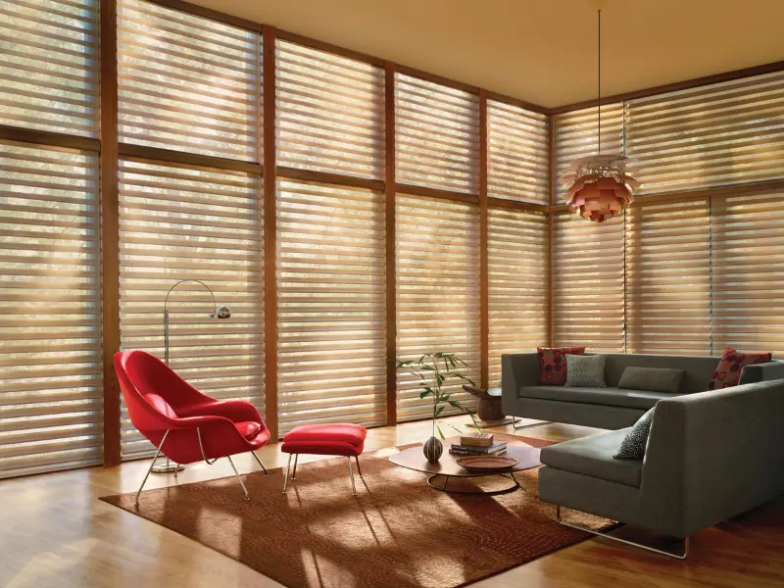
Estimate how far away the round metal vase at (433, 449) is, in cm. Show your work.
Endpoints: (433, 435), (433, 464)
Actual size ≈ 18.6 cm
Size in the image = 464 − 435 = 29 px
Focal length ≈ 730 px
Distance = focal length × actual size ÷ size in the image = 730 × 18.6 ÷ 29 = 468.2 cm
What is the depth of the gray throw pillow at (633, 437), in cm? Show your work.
Endpoints: (654, 406), (623, 460)
Actual size ≈ 31.9 cm
Size in the image = √((654 − 623)² + (460 − 406)²) = 62 px
Distance = focal length × actual size ÷ size in the image = 730 × 31.9 ÷ 62 = 375.6 cm
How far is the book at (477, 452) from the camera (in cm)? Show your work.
Endpoints: (448, 451), (506, 450)
Actual size ≈ 39.0 cm
Size in the image = √((506 − 448)² + (451 − 450)²) = 58 px
Distance = focal length × actual size ÷ size in the image = 730 × 39.0 ÷ 58 = 490.9 cm
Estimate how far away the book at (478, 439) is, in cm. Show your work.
Endpoints: (460, 439), (493, 439)
Actual size ≈ 22.4 cm
Size in the image = 493 − 460 = 33 px
Distance = focal length × actual size ÷ size in the image = 730 × 22.4 ÷ 33 = 495.5 cm
